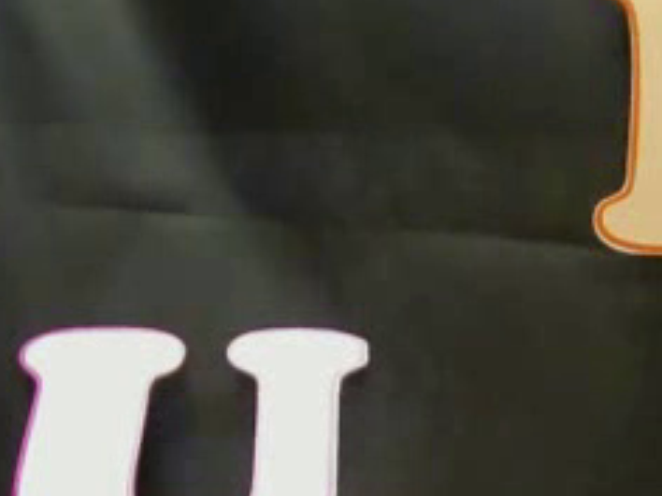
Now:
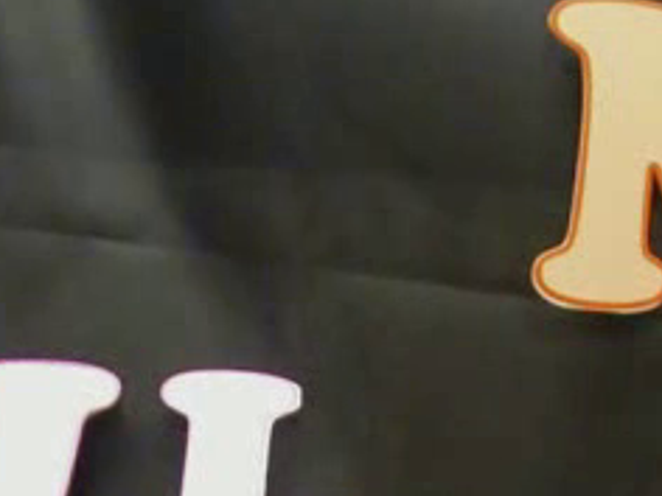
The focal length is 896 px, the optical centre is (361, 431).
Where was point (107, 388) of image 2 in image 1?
[172, 352]
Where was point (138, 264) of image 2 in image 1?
[194, 234]
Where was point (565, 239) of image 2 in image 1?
[622, 186]
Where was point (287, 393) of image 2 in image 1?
[354, 349]
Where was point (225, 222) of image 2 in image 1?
[279, 188]
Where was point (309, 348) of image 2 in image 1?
[372, 306]
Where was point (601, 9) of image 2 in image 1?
out of view
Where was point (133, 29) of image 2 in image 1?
[173, 3]
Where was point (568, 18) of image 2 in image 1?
out of view
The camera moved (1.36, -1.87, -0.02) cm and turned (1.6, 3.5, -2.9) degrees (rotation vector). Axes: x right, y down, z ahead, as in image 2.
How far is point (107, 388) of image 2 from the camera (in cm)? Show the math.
Match in image 1: (172, 352)
Lens distortion: too large to triangulate
Depth ≈ 75.9 cm
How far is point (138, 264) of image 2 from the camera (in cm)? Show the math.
Match in image 1: (194, 234)
Lens distortion: too large to triangulate
Depth ≈ 76.3 cm
